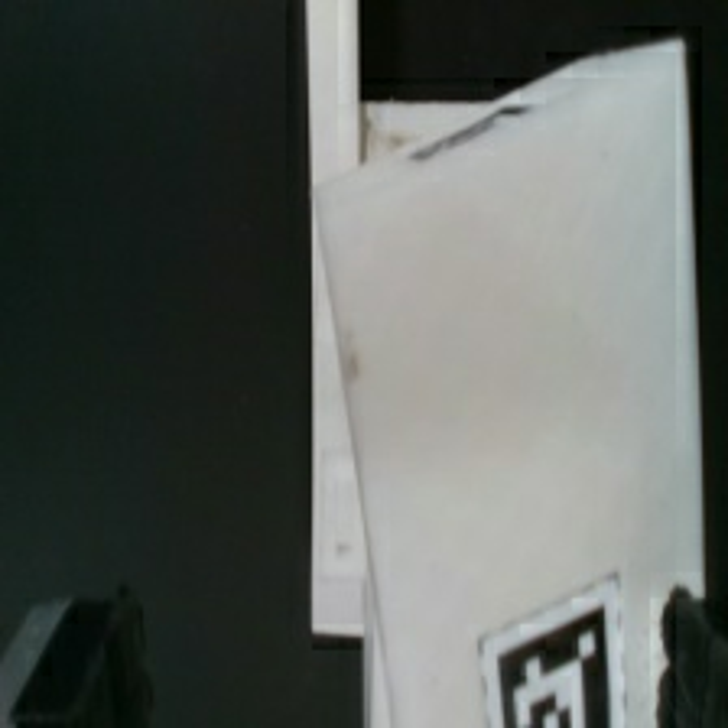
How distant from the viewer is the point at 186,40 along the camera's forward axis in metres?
0.231

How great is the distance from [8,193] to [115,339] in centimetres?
5.9

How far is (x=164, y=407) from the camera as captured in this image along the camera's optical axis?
25.6 cm

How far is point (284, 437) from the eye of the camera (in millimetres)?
261

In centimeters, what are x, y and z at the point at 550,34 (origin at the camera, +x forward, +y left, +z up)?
(23.8, -8.4, 8.4)

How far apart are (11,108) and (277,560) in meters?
0.173

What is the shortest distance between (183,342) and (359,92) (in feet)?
0.357

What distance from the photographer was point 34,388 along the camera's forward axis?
252 millimetres

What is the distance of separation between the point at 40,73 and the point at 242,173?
0.092m

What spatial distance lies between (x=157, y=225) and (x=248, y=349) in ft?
0.173

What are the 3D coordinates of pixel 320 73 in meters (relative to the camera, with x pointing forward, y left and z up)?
(0.224, 0.021, 0.070)

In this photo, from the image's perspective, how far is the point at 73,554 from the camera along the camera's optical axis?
0.266 metres

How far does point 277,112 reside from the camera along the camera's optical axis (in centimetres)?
23.7

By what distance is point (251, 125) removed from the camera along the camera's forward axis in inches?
9.34

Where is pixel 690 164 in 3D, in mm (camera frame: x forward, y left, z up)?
(247, -154, 52)

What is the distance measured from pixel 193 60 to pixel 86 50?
47 mm

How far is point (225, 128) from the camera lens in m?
0.237

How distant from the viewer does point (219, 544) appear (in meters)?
0.268
